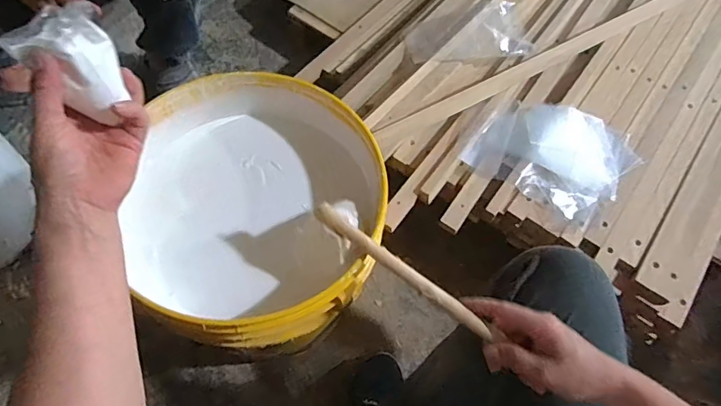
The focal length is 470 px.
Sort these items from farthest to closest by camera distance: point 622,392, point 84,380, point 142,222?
point 142,222, point 622,392, point 84,380

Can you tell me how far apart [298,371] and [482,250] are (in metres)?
0.38

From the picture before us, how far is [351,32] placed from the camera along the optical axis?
101.4cm

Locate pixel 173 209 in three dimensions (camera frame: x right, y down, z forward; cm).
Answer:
(-23.1, 0.8, 57.6)

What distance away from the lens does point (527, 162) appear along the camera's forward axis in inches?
28.45

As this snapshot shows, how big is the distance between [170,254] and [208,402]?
0.34 metres

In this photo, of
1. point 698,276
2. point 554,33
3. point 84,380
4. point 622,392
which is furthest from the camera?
point 554,33

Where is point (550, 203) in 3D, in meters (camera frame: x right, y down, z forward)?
(0.291, 0.001, 0.713)

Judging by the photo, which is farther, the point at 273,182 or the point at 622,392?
the point at 273,182

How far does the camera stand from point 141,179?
57.8 centimetres

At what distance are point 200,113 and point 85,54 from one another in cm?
28.3

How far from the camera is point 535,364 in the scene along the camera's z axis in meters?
0.42

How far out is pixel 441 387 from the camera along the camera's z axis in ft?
2.38

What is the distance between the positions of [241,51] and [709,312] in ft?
3.60

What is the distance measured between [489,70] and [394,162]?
26.4cm

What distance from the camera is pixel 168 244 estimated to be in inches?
21.80

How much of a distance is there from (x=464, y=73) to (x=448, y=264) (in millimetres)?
343

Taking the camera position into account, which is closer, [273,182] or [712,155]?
[273,182]

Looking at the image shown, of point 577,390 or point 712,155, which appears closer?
point 577,390

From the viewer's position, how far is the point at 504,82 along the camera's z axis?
2.664ft

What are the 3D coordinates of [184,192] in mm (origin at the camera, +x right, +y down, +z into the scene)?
(-222, -14, 590)

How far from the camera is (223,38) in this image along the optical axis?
1132mm

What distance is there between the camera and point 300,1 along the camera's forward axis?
1.05m
